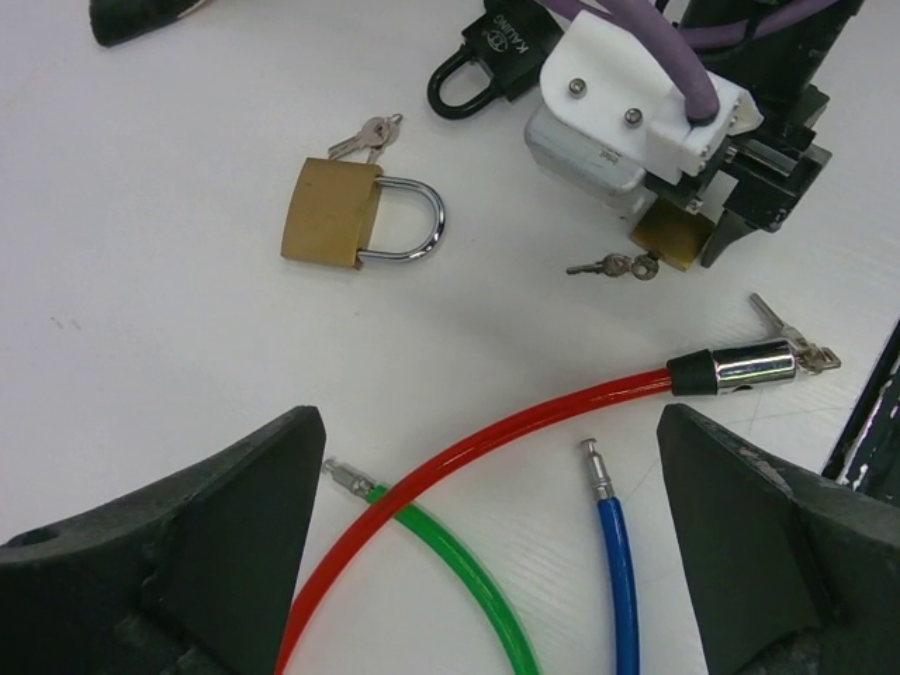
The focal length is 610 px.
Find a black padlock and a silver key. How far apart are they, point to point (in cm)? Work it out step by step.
Black padlock: at (512, 38), depth ≈ 36.0 cm
Silver key: at (371, 134), depth ≈ 39.0 cm
Offset across the image ≈ 10.1 cm
Depth offset = 39.0 - 36.0 = 3.0 cm
Distance = √(offset across the image² + depth offset²) = √(10.1² + 3.0²) = 10.5 cm
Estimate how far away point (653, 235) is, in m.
0.339
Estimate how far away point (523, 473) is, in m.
0.334
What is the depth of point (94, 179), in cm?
42.9
